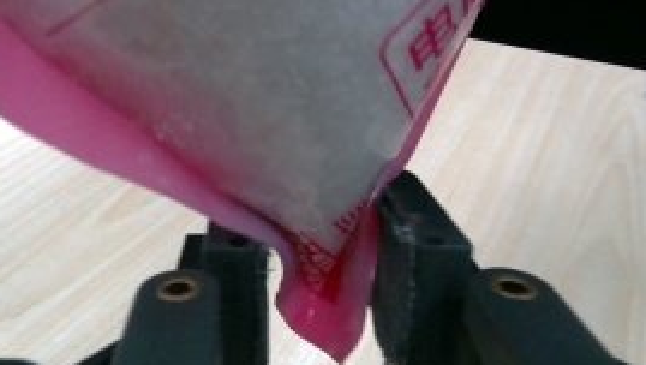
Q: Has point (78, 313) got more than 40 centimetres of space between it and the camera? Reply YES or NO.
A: NO.
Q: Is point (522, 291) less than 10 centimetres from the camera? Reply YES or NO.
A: YES.
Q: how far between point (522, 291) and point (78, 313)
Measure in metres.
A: Just about 0.168 metres.
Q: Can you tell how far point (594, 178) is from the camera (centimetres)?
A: Estimated at 26.0 centimetres.
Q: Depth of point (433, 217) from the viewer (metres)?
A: 0.086 metres from the camera.
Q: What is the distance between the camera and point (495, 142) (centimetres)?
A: The camera is 28.2 centimetres from point (495, 142).
